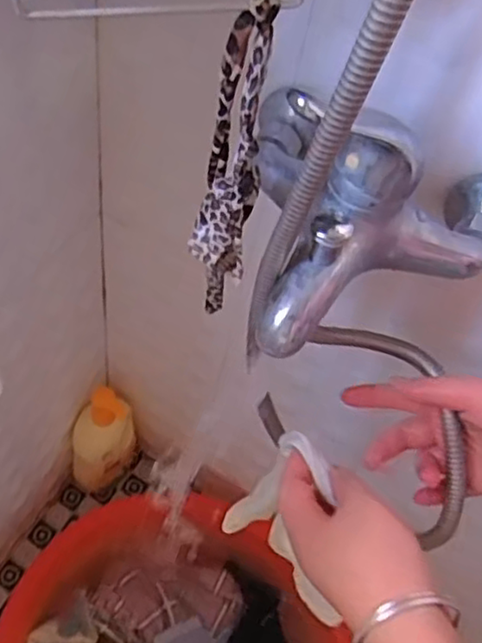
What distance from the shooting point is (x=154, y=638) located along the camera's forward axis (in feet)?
2.85

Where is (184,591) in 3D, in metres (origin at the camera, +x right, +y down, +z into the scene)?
(-0.078, 0.356, 0.900)

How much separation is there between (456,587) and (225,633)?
0.986 ft

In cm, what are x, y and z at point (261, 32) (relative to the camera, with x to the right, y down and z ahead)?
(0.9, -13.1, 29.4)

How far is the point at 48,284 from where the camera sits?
70.0cm

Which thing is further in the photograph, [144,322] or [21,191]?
[144,322]

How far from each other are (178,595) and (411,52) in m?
0.74

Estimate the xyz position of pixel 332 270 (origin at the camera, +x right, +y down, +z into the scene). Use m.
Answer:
(0.051, -0.030, 0.384)

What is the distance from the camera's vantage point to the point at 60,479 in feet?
3.31

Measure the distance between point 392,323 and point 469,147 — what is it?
178 millimetres

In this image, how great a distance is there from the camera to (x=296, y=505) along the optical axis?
403mm

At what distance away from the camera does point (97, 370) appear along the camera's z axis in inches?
34.44

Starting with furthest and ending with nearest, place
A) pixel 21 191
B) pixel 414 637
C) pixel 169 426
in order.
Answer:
1. pixel 169 426
2. pixel 21 191
3. pixel 414 637

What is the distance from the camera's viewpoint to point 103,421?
89.2cm

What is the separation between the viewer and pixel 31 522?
38.50 inches

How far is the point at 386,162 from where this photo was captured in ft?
1.19

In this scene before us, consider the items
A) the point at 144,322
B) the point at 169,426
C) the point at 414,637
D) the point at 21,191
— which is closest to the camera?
the point at 414,637

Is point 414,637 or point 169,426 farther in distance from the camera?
point 169,426

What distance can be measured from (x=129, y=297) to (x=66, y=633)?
44.5cm

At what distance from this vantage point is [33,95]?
468 millimetres

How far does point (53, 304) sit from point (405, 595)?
50.8 centimetres

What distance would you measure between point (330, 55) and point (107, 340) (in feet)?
1.71

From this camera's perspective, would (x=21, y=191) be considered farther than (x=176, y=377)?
No
